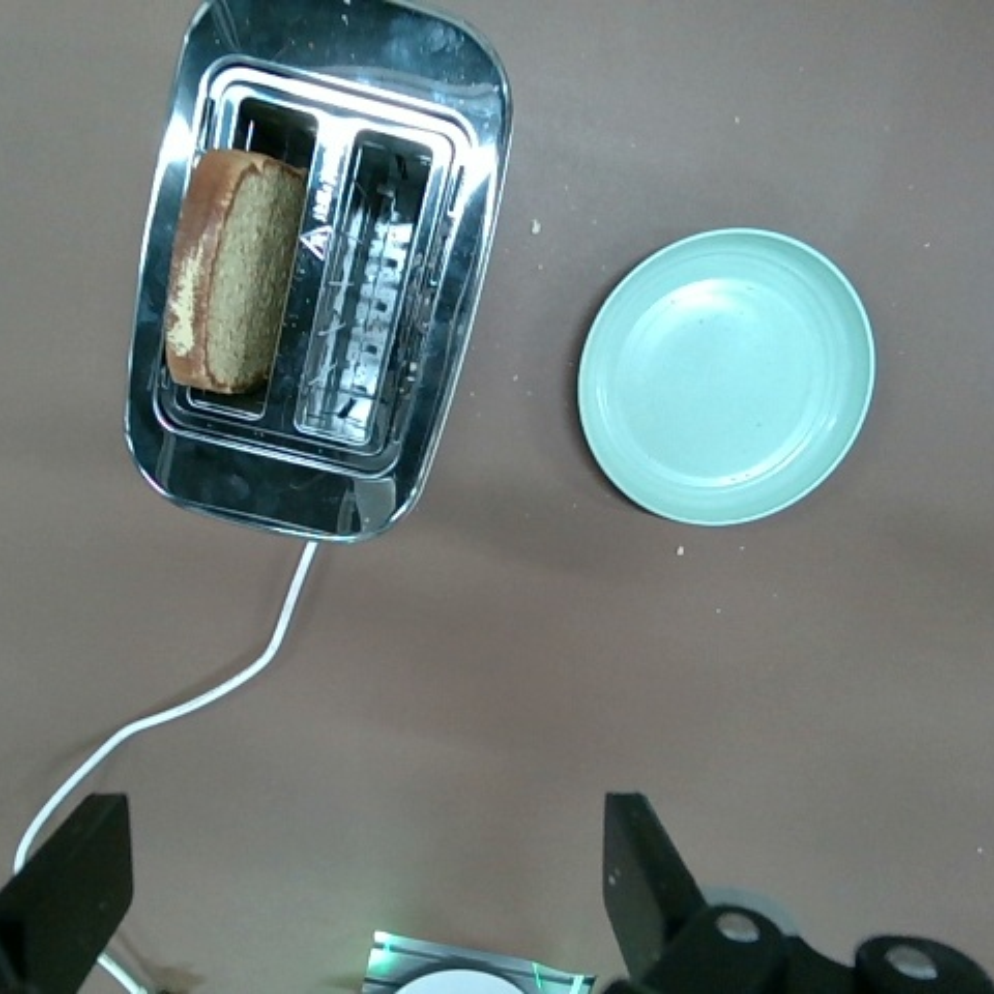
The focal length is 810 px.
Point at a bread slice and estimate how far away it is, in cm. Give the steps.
Pixel: (237, 232)
Edges: (209, 390), (251, 154)
Size in the image = √((251 - 209)² + (390 - 154)²) = 240 px
Real size ≈ 10.0 cm
Distance from the camera = focal length · real size / size in the image = 810 · 10.0 / 240 = 33.8 cm
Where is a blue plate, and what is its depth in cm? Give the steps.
Pixel: (729, 353)
Edges: (618, 485), (836, 267)
Size in the image = √((836 - 618)² + (485 - 267)²) = 308 px
Real size ≈ 19.8 cm
Distance from the camera = focal length · real size / size in the image = 810 · 19.8 / 308 = 52.1 cm
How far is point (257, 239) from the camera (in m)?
0.361
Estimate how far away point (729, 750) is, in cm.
63.7
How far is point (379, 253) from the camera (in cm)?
36.7
